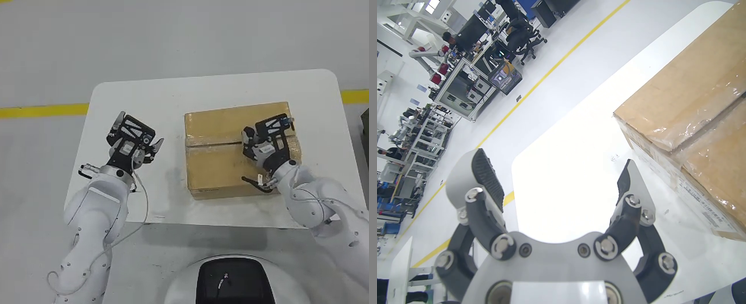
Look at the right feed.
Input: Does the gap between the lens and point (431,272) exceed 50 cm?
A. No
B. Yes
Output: B. Yes
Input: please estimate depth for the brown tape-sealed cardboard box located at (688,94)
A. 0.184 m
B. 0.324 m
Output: A. 0.184 m
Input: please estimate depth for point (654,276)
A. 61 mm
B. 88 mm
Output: A. 61 mm
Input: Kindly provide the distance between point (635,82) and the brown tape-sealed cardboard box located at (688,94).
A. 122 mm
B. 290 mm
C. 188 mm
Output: B. 290 mm
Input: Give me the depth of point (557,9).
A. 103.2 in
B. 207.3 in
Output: A. 103.2 in
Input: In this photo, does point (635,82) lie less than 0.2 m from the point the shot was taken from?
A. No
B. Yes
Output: A. No
